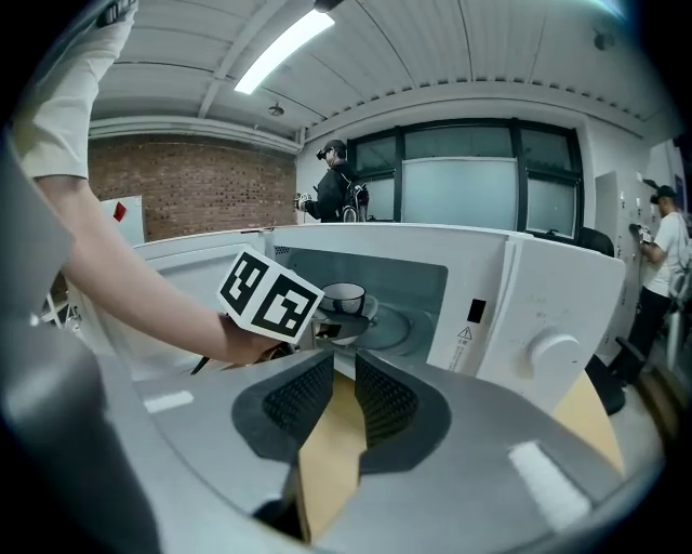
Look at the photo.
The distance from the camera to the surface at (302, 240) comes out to 0.23 metres.
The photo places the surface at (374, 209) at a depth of 2.46 metres.
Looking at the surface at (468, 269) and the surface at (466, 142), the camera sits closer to the surface at (468, 269).
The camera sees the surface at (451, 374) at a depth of 0.06 metres.
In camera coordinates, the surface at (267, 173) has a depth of 2.47 metres.
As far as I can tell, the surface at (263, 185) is 2.48 metres from the camera.
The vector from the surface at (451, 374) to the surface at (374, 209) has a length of 2.65 metres.
